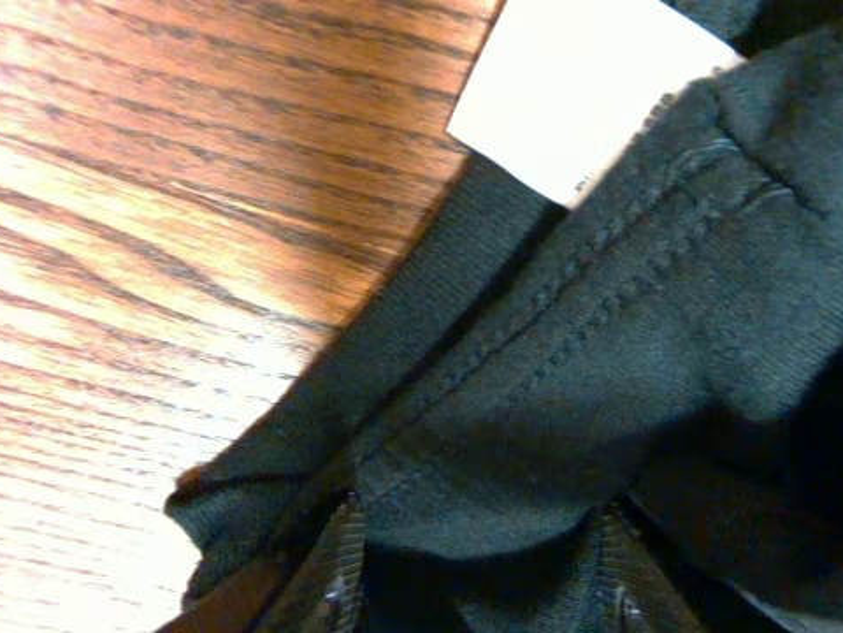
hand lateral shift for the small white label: Right by 1.4 centimeters.
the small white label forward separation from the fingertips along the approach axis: 1.2 centimeters.
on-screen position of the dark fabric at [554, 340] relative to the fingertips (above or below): Above.
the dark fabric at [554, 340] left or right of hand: Right.
